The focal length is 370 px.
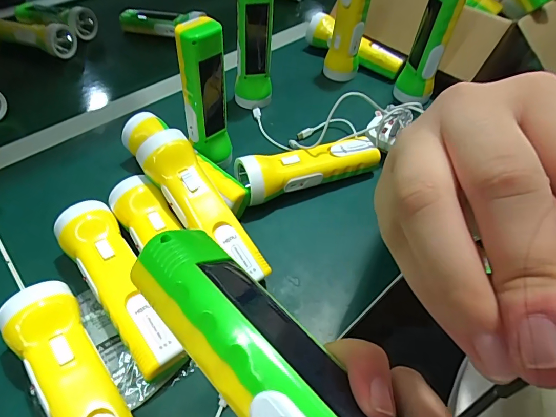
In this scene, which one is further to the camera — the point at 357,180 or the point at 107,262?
the point at 357,180

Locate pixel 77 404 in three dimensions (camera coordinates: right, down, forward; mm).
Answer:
(-132, 128, 244)

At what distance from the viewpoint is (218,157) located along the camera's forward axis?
1.425ft

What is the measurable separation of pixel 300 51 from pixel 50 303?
541 millimetres

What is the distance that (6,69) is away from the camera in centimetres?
61.2

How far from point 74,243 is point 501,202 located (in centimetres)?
32.1

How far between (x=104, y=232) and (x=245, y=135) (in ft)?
0.766

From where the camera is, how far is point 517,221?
0.318ft

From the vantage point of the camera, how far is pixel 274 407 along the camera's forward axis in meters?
0.130

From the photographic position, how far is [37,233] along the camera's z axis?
379 mm

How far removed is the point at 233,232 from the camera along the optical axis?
1.098ft

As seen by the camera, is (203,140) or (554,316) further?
(203,140)

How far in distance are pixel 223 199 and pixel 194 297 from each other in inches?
8.51

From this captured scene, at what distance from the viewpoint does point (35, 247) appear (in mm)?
366

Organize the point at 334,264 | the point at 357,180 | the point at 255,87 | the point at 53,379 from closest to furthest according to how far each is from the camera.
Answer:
the point at 53,379, the point at 334,264, the point at 357,180, the point at 255,87

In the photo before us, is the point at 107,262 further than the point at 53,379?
Yes

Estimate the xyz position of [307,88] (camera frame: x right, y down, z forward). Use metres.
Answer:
(0.044, -0.179, 0.554)

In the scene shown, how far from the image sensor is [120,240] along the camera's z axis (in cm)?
33.6

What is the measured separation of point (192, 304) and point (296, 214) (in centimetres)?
27.1

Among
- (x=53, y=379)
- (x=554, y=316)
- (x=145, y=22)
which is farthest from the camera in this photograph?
(x=145, y=22)

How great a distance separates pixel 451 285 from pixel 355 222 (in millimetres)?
318

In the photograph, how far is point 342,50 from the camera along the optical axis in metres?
0.554

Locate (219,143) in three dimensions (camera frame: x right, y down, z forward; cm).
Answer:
(-6.9, -7.6, 42.7)
